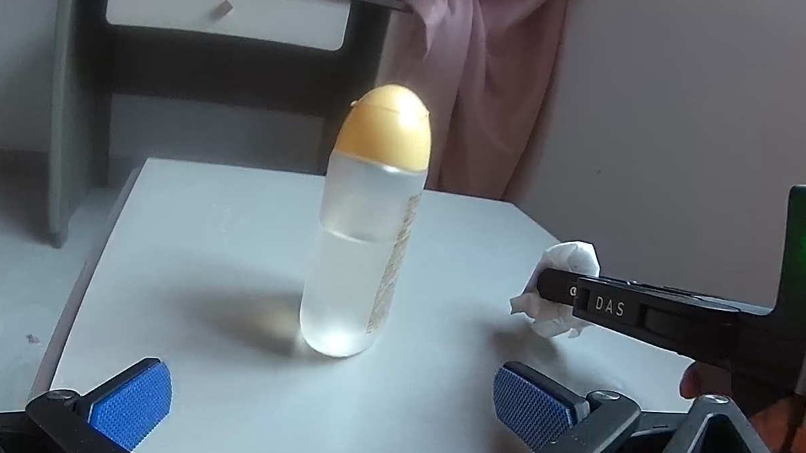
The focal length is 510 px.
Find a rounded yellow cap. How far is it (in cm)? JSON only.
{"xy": [386, 128], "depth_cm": 21.1}
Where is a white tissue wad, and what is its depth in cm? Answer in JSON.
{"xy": [574, 257], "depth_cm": 28.1}
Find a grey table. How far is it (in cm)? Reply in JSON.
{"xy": [181, 249], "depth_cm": 32.5}
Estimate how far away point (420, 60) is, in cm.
110.0
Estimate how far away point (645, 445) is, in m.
0.074
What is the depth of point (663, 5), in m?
0.754
